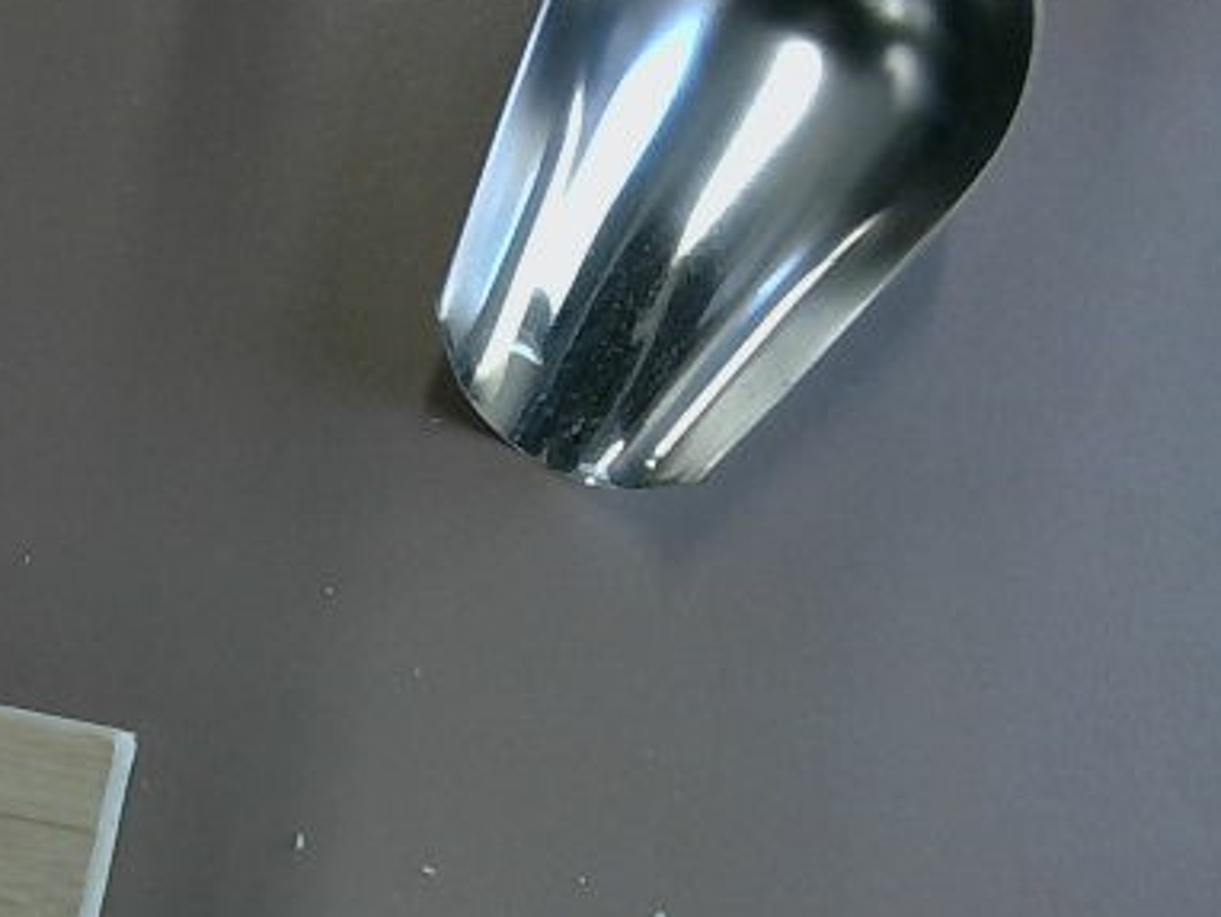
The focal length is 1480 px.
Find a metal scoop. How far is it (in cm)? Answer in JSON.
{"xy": [778, 52], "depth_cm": 31.1}
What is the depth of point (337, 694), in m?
0.324
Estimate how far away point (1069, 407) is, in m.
0.330
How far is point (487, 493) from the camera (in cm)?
32.7
